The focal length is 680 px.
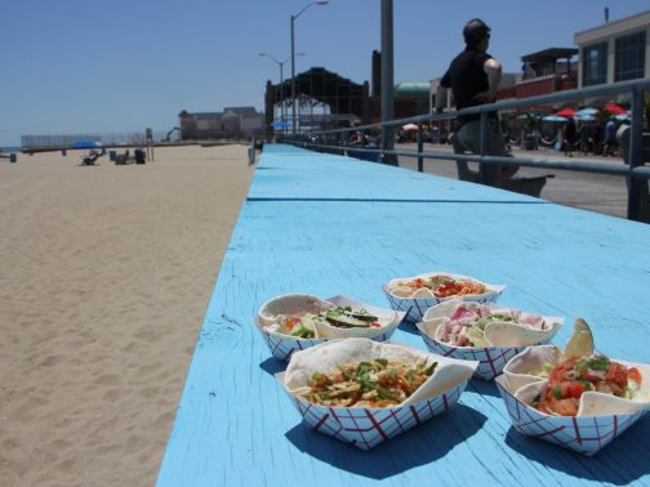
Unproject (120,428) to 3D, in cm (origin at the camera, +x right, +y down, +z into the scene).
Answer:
(-123, 111, 415)

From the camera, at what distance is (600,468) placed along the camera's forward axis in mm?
1070

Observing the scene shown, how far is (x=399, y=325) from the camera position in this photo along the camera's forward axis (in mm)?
1776

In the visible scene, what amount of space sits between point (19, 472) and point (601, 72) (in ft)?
155

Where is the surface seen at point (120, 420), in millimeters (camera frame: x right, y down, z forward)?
(-1267, 1100, 4284)

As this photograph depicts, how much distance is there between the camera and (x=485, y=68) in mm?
6809

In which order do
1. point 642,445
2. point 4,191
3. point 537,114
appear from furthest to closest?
1. point 537,114
2. point 4,191
3. point 642,445

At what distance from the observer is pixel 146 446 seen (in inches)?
153

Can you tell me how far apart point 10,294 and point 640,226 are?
6983mm

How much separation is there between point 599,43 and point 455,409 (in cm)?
4892

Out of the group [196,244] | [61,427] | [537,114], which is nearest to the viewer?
[61,427]

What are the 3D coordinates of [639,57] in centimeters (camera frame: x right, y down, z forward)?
(1900, -1128, 4088)

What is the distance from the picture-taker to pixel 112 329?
6.38 metres

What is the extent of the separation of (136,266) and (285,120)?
185ft

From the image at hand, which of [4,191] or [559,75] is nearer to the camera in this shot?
[4,191]

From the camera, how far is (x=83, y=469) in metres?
3.63

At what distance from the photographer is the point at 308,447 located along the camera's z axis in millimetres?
1175

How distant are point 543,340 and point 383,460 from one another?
1.68ft

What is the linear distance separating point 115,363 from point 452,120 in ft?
17.2

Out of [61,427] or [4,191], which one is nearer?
[61,427]

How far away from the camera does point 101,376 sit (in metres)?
5.11

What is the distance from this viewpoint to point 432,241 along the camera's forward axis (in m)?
3.18

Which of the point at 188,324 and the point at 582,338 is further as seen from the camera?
the point at 188,324
